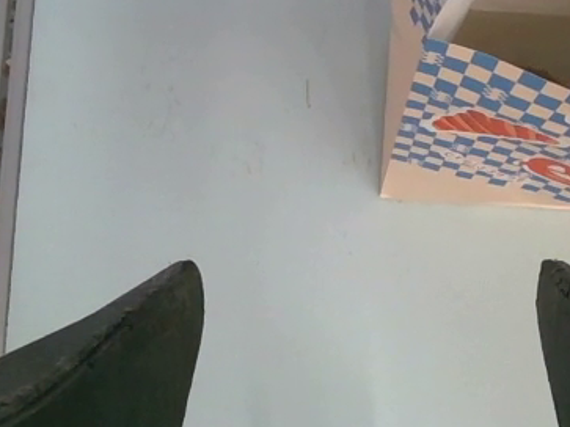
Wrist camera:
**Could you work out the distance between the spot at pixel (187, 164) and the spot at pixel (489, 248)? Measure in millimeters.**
Close to 265 mm.

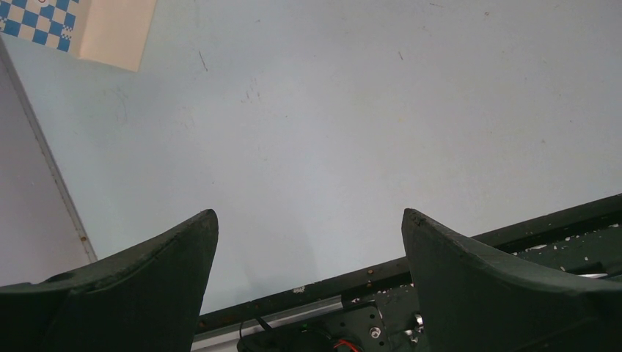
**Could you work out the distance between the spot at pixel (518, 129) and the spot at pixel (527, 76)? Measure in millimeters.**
Close to 61 mm.

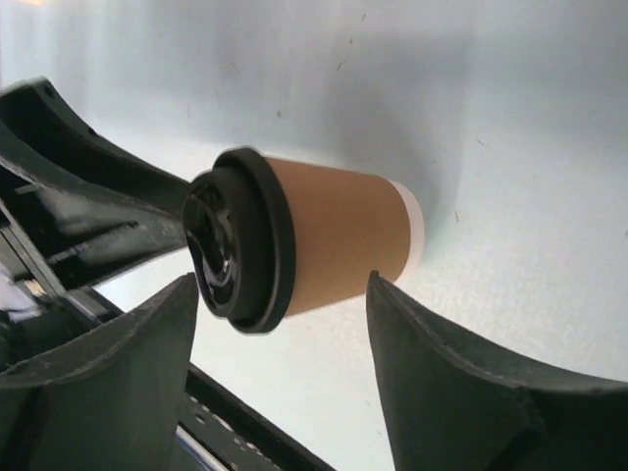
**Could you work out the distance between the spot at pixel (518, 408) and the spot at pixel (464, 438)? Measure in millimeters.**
Close to 20 mm.

